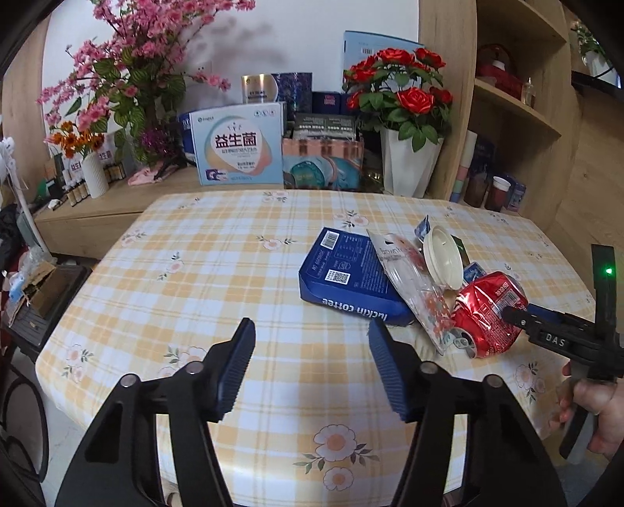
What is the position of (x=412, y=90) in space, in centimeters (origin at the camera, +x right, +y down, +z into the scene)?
(21.8, -36.2, 38.6)

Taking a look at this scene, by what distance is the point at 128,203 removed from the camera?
628 millimetres

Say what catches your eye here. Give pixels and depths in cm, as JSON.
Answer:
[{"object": "box", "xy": [347, 273], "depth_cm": 29.3}, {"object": "pouch", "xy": [413, 289], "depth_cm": 24.4}, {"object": "worktop", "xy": [218, 273], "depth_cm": 34.2}]

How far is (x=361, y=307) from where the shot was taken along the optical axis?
0.848 feet

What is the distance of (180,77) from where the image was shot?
0.583 metres

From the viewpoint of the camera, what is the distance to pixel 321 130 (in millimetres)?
618

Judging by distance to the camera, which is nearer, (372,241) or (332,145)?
(372,241)

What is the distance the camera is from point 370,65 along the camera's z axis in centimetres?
42.6

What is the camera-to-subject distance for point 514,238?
1.499 feet

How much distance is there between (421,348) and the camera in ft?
0.826

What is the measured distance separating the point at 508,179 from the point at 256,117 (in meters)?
0.877

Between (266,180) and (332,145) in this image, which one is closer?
(332,145)

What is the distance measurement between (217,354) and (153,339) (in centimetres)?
24.1

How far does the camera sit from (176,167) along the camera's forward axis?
0.804 metres

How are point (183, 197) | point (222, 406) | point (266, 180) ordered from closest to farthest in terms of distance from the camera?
point (222, 406) → point (183, 197) → point (266, 180)

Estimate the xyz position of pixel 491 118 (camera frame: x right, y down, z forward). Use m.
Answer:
(0.738, -0.574, 0.637)

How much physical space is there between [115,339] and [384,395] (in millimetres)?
344

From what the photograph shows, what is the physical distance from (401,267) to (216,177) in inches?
24.10
